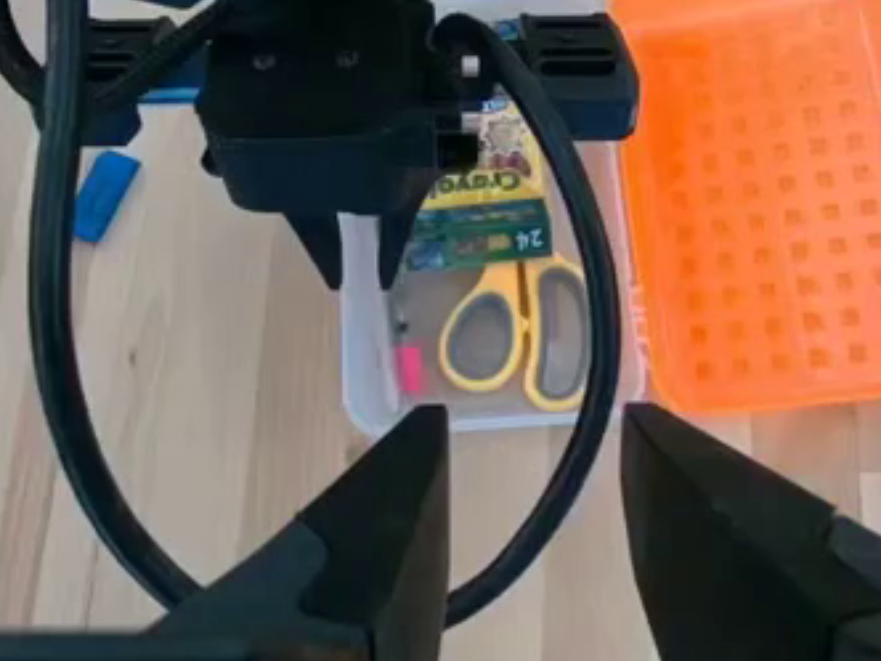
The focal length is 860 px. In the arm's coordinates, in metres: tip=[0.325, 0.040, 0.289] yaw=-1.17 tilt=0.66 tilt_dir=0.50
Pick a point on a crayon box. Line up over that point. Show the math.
Crayon box: at (484, 203)
Going straight down, the gripper lands at: (530, 526)
Offset right in the picture ~ -0.017 m
Offset up in the picture ~ 0.140 m
Picture right, in the arm's axes = (cos(yaw), sin(yaw)) = (cos(-1.17), sin(-1.17)) = (0.390, -0.921)
Picture up, in the arm's axes = (-sin(yaw), cos(yaw)) = (0.921, 0.390)
Move = offset right * picture right + offset up * picture up = -0.017 * (0.390, -0.921) + 0.140 * (0.921, 0.390) = (0.122, 0.070) m
New position = tip + move = (0.325, 0.040) + (0.122, 0.070) = (0.447, 0.110) m
Length of the move = sqrt(0.122**2 + 0.070**2) = 0.141 m
Lined up to begin with (within 0.02 m)? 0.141 >= 0.02, so no
